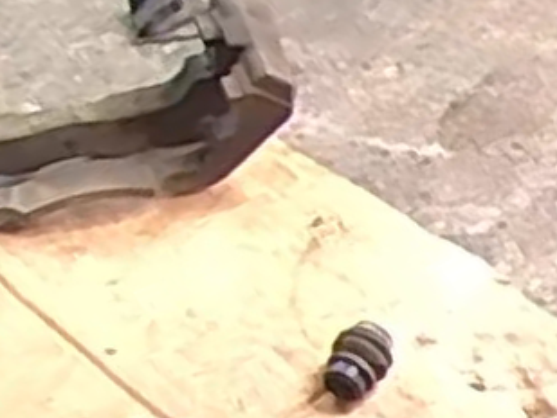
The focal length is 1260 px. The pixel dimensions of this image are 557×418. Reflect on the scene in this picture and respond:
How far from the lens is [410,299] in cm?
51.9

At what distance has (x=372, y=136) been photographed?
2.084ft

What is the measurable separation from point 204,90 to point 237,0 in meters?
0.05

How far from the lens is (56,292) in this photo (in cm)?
51.6

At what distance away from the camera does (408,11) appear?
28.88 inches

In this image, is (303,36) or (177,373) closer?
(177,373)

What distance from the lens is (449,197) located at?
598mm

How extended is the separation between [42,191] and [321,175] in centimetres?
13.2

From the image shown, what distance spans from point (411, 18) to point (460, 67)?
0.06 meters

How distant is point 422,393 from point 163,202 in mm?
152

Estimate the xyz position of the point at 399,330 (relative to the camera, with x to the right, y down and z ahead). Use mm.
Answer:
(48, 48, 504)

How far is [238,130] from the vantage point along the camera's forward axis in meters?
0.55

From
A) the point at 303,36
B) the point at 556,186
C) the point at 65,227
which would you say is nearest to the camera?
the point at 65,227

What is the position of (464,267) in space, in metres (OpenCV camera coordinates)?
(0.079, 0.025, 0.543)

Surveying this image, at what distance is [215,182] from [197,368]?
11.4 centimetres

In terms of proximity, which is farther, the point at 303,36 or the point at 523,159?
the point at 303,36

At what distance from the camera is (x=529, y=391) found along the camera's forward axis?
487 mm

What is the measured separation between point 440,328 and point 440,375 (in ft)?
0.08

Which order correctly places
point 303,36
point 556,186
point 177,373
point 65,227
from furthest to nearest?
1. point 303,36
2. point 556,186
3. point 65,227
4. point 177,373

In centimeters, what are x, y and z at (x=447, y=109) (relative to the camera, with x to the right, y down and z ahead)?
(8.7, -5.1, 65.5)

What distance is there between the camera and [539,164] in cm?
61.9

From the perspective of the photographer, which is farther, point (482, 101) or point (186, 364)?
point (482, 101)

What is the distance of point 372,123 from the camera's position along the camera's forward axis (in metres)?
0.65
